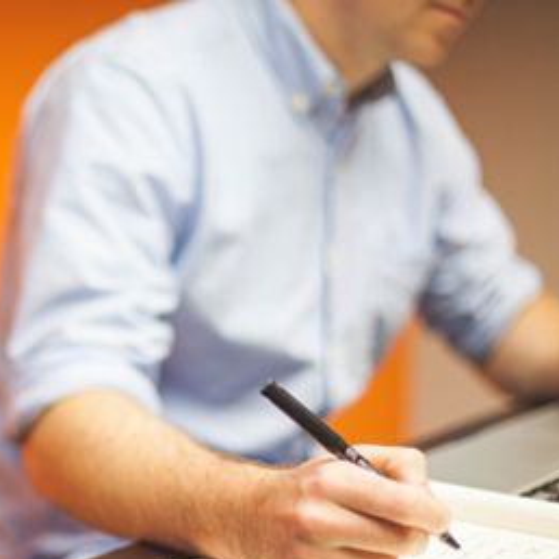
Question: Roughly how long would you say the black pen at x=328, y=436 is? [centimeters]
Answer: 13.2 cm or so.

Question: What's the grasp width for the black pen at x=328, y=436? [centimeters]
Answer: About 1.0 cm across.

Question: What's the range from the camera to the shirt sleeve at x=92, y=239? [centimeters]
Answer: Maybe 123.2 cm.

